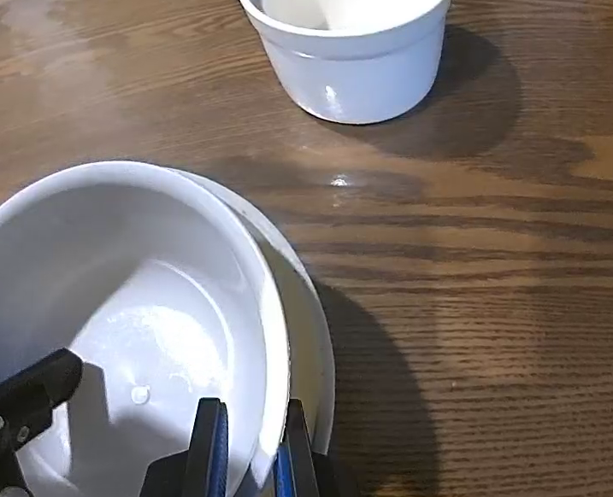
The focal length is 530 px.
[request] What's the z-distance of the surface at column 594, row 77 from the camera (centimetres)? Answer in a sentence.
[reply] From the lens, the surface at column 594, row 77 is about 22.3 cm away.
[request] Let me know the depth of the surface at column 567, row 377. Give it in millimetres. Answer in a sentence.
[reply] Seen from the camera, the surface at column 567, row 377 lies at a depth of 170 mm.
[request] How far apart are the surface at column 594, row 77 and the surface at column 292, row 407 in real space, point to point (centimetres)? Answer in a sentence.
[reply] In the real scene, the surface at column 594, row 77 and the surface at column 292, row 407 are separated by 22.0 cm, point to point.
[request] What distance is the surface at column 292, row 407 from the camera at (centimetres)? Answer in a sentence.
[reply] The surface at column 292, row 407 is at a depth of 10.9 cm.
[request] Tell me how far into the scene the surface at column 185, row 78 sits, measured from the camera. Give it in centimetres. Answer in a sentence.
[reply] The surface at column 185, row 78 lies at roughly 25.8 cm from the camera.
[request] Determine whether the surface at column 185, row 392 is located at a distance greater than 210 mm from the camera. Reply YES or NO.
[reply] NO
